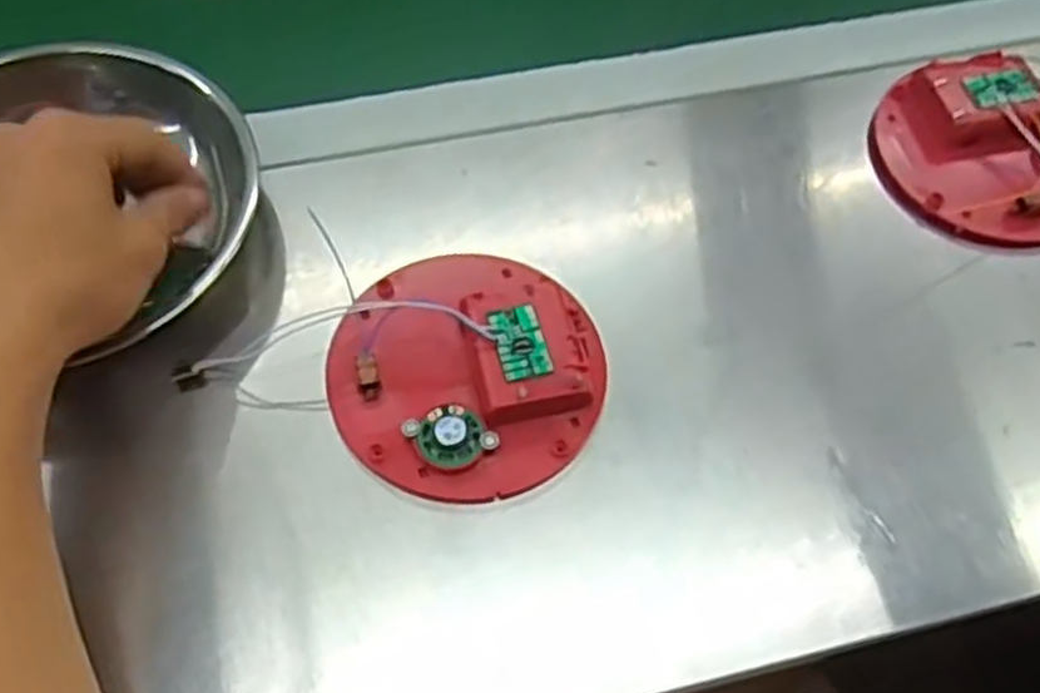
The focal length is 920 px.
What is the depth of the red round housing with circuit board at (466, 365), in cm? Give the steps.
Opposite edges: (324, 379), (608, 379)
Real span ≈ 12.6 cm
Apparent span = 608 - 324 = 284 px
Depth = focal length × real span / apparent span = 920 × 12.6 / 284 = 40.8 cm
